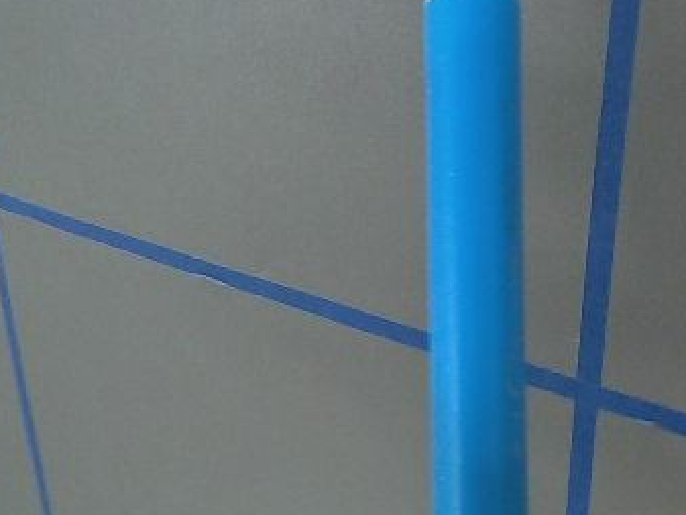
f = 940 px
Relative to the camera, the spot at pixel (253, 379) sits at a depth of 50 cm.
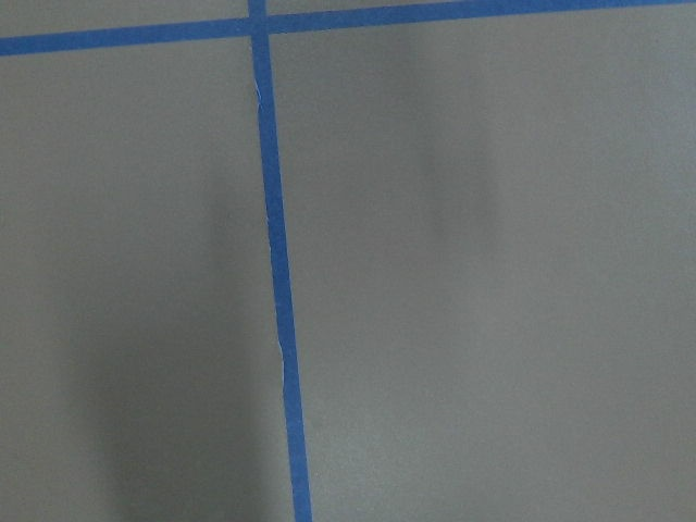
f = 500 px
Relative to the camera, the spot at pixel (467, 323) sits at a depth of 30 cm.
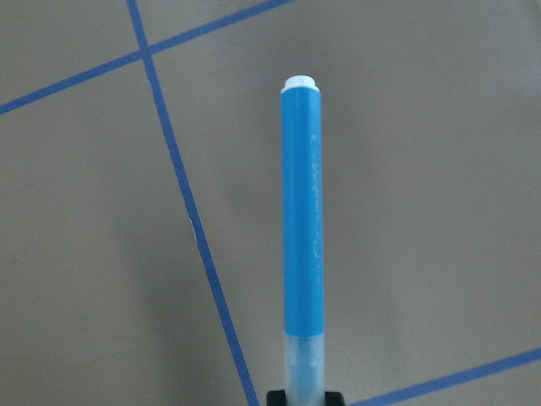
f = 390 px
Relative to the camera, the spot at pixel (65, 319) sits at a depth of 41 cm.
